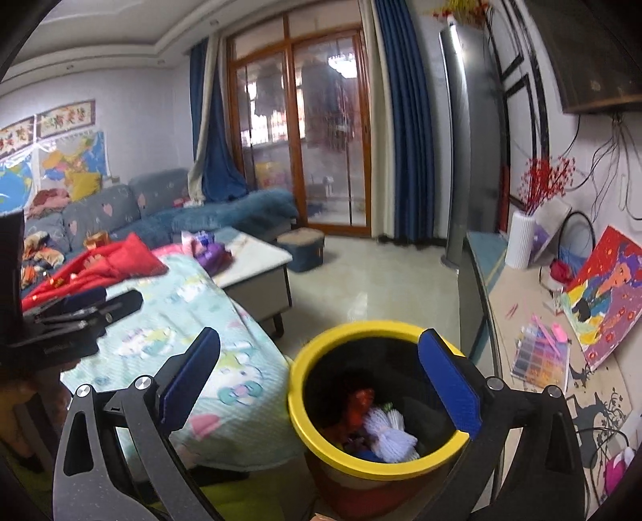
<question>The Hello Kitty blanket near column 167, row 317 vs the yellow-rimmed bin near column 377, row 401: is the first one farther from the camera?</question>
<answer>nope</answer>
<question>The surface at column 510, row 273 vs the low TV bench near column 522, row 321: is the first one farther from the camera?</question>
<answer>yep</answer>
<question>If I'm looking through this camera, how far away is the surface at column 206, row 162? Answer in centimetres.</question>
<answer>Estimated at 238.7 cm.</answer>
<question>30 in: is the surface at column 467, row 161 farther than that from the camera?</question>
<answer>yep</answer>
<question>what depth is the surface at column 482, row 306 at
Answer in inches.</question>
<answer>23.2 in from the camera.</answer>
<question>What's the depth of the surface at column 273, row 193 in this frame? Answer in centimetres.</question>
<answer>It's roughly 228.8 cm from the lens.</answer>
